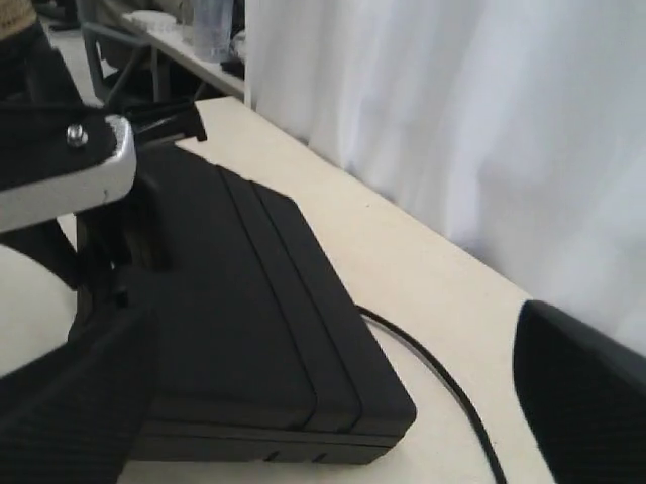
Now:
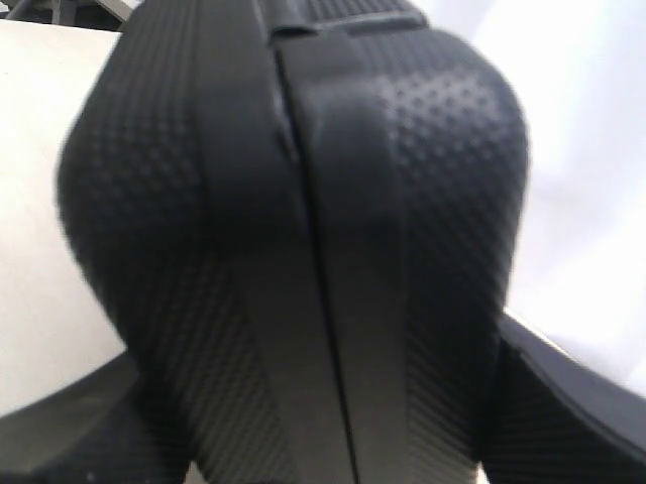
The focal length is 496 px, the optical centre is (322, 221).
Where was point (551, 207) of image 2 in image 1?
[533, 216]
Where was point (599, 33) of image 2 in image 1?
[545, 84]
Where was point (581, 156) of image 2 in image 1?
[548, 177]
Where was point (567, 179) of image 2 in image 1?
[541, 195]
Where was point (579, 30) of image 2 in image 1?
[531, 82]
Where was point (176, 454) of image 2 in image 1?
on the gripper
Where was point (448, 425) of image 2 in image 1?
on the gripper
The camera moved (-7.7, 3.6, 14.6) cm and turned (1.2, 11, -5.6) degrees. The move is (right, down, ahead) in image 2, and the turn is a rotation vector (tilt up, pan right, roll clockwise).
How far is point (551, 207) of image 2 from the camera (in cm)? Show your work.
In image 1: (533, 216)
Lens distortion: small
Without the rotation = (533, 216) rotated by (-1.2, -11, 5.6) degrees = (427, 241)
Disparity in x = 427 - 551 = -124 px
Pixels from centre = 427 - 322 = 105 px
Depth = (focal length * move right - pixels from centre * move ahead) / disparity = (496 * (-7.7) - 105 * 14.6) / (-124) = (-3819.2 - 1533) / (-124) = -5352.2 / (-124) = 43.2 cm
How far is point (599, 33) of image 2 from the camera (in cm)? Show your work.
In image 1: (545, 84)
Lens distortion: small
Without the rotation = (545, 84) rotated by (-1.2, -11, 5.6) degrees = (448, 120)
Disparity in x = 448 - 599 = -151 px
Pixels from centre = 448 - 322 = 126 px
Depth = (focal length * move right - pixels from centre * move ahead) / disparity = (496 * (-7.7) - 126 * 14.6) / (-151) = (-3819.2 - 1839.6) / (-151) = -5658.8 / (-151) = 37.5 cm
